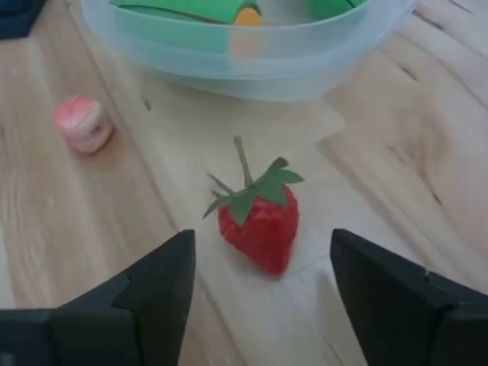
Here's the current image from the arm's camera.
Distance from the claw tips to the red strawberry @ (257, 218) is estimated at 0.4 in.
